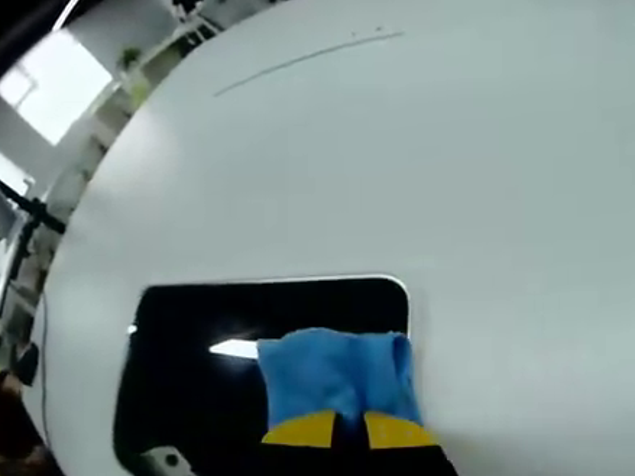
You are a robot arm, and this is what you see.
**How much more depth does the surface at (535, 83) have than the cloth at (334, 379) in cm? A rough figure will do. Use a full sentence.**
How much farther the surface at (535, 83) is than the cloth at (334, 379) from the camera: 8 cm.

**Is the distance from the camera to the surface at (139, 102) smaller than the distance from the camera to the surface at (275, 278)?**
no

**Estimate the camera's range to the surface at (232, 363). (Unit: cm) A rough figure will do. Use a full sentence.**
The distance from the camera to the surface at (232, 363) is 16 cm.

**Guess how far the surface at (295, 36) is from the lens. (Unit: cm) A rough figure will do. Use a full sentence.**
The range from the camera to the surface at (295, 36) is 45 cm.

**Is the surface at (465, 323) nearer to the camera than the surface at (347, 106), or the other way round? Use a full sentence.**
Comparing the surface at (347, 106) with the surface at (465, 323), the nearer to the camera is the surface at (465, 323).

